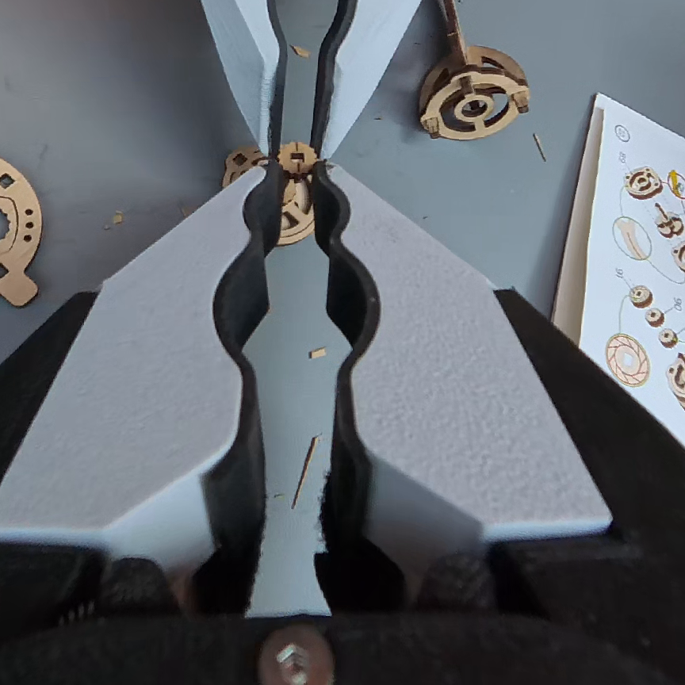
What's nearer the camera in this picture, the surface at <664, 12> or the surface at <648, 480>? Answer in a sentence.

Of the surface at <664, 12> and the surface at <648, 480>, the one in front from the camera's view is the surface at <648, 480>.

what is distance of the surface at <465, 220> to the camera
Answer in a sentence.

The surface at <465, 220> sits 197 millimetres from the camera.

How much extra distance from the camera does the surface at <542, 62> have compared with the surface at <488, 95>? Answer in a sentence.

Taking the surface at <488, 95> as the reference, the surface at <542, 62> is farther away by 33 millimetres.

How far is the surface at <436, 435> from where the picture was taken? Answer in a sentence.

The camera sees the surface at <436, 435> at a depth of 77 millimetres.

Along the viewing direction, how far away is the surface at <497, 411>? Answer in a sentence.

The camera sees the surface at <497, 411> at a depth of 80 millimetres.

